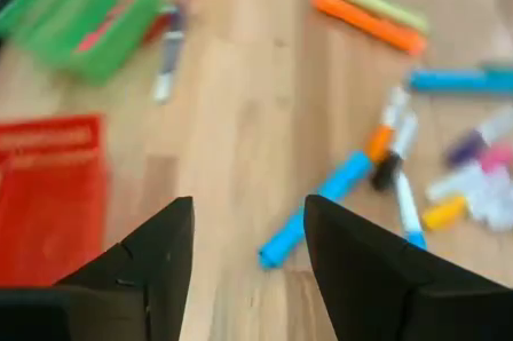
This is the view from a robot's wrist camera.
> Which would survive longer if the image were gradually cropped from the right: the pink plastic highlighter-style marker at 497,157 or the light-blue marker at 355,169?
The light-blue marker.
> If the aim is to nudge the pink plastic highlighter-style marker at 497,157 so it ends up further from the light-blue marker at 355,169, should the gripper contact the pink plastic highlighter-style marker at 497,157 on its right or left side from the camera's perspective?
Left.
